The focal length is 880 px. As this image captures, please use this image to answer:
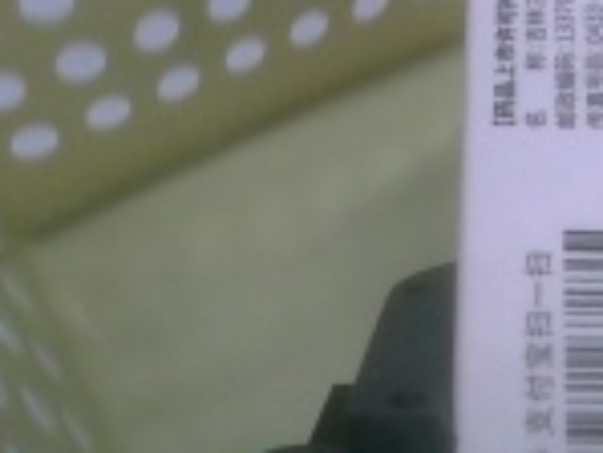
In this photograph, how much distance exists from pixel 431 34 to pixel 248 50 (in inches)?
1.84

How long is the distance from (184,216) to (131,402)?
4.3cm

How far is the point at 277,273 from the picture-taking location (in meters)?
0.20

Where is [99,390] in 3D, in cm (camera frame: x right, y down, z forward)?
(-4.0, 3.4, 19.3)

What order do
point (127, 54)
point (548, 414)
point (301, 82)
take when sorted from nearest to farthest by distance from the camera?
point (548, 414), point (127, 54), point (301, 82)

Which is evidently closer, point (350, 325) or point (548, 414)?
point (548, 414)

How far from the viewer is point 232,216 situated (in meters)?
0.21

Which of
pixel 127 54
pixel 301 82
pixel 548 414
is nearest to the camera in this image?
pixel 548 414

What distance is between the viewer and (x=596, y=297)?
0.06 meters

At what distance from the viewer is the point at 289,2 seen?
0.19 m

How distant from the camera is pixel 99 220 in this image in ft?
0.69

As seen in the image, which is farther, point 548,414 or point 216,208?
point 216,208

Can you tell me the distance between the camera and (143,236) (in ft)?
0.68

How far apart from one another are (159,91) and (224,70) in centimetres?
1.4

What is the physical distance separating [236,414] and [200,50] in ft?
0.25

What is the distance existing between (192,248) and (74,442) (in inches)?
2.05

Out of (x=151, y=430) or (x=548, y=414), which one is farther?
(x=151, y=430)

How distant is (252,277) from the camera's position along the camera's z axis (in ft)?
0.66

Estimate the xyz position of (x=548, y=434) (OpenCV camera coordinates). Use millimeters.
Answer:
(18, 15, 61)

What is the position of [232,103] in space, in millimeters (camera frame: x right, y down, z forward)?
(-14, -27, 206)

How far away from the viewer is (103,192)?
8.29 inches

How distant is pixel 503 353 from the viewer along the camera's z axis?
0.07 meters

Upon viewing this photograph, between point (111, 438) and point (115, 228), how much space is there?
0.05m
